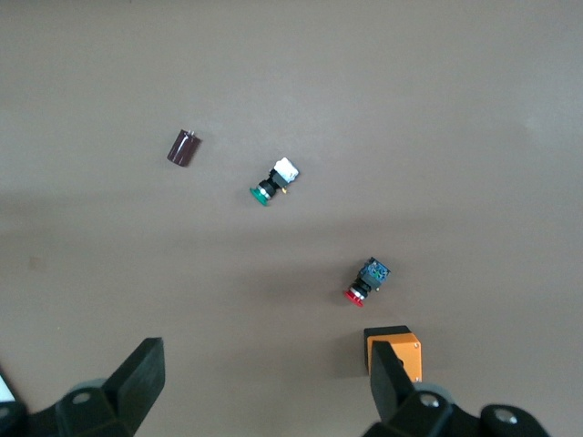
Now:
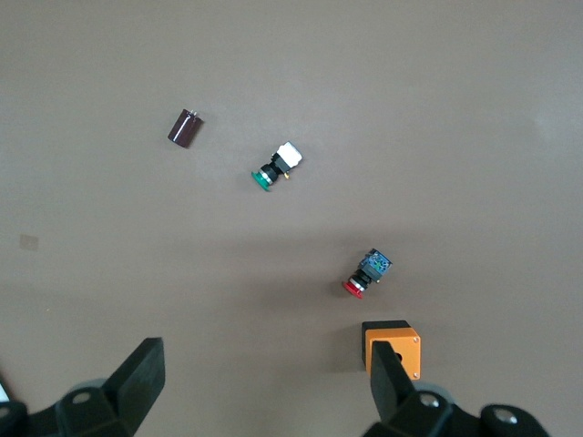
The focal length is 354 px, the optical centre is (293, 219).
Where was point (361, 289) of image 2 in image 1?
[361, 297]
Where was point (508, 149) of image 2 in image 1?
[501, 156]
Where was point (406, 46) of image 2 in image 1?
[397, 59]
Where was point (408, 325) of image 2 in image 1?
[409, 330]
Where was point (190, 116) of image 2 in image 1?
[188, 136]
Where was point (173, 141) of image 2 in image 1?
[172, 161]
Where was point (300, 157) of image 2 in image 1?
[296, 171]
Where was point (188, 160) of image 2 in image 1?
[187, 179]
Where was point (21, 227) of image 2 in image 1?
[29, 249]
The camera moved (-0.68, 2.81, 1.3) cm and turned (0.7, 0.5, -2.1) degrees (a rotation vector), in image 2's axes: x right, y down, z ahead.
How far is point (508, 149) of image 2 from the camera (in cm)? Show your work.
In image 1: (501, 156)
Lens distortion: small
With the camera's turn undone = (501, 156) rotated by (-0.7, -0.5, 2.1) degrees = (499, 168)
Shift in y = 168 - 149 = 19 px
Pixels from centre = 168 - 219 = -51 px
Depth = (focal length * move down - pixels from centre * move ahead) / shift = (354 * 2.81 - (-51) * 1.3) / 19 = (994.74 - (-66.3)) / 19 = 1061.04 / 19 = 55.8 cm
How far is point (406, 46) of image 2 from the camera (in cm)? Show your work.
In image 1: (397, 59)
Lens distortion: small
With the camera's turn undone = (397, 59) rotated by (-0.7, -0.5, 2.1) degrees = (399, 68)
Shift in y = 68 - 46 = 22 px
Pixels from centre = 68 - 219 = -151 px
Depth = (focal length * move down - pixels from centre * move ahead) / shift = (354 * 2.81 - (-151) * 1.3) / 22 = (994.74 - (-196.3)) / 22 = 1191.04 / 22 = 54.1 cm
